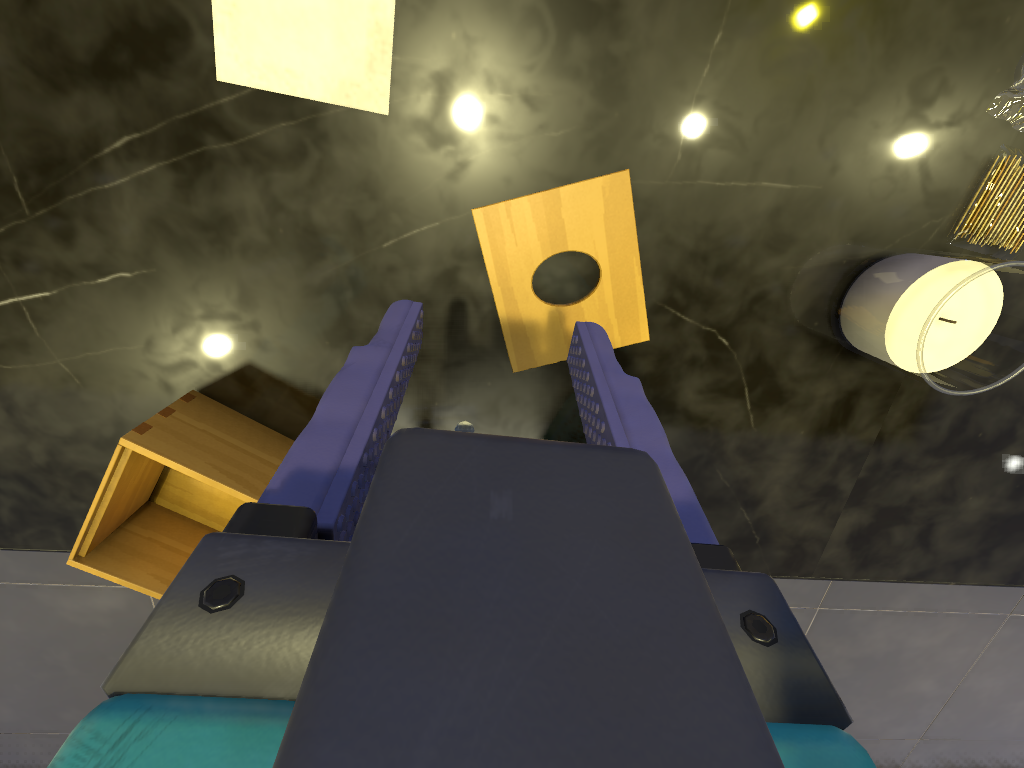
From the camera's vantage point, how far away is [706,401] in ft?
1.23

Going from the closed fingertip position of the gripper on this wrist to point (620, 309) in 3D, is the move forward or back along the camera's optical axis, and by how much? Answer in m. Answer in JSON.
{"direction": "forward", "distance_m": 0.167}

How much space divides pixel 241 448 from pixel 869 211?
48.3 centimetres

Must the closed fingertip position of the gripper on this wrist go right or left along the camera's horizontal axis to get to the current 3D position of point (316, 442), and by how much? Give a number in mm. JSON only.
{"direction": "left", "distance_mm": 34}

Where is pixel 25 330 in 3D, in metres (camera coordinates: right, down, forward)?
(-0.351, -0.039, 0.325)

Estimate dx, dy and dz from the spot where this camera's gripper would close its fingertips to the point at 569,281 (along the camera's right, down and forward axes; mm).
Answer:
(47, -56, 162)

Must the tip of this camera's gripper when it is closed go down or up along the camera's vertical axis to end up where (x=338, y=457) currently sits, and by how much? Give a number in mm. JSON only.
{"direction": "down", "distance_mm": 34}

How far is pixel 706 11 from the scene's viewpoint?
10.66 inches

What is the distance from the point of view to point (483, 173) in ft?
0.98

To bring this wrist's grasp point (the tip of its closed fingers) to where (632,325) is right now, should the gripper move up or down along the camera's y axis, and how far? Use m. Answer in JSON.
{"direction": "up", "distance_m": 0.025}

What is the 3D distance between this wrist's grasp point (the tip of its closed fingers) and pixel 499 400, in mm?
200

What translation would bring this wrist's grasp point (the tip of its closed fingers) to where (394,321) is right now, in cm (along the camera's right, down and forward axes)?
(-3.2, -0.1, -2.4)

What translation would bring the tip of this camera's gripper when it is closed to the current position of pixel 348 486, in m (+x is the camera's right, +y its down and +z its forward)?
(-0.025, 0.038, -0.083)

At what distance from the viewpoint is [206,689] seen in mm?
45

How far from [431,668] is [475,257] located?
31.1cm

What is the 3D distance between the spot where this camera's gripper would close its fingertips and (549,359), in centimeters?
18.3

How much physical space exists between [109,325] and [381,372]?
1.094ft

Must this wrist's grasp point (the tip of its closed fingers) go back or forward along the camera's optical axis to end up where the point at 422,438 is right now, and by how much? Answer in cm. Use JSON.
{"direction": "back", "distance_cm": 11.9}

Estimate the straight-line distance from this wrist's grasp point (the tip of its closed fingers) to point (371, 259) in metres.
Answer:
0.19

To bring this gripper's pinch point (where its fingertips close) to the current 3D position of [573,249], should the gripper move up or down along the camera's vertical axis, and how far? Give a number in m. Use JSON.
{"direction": "up", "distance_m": 0.075}
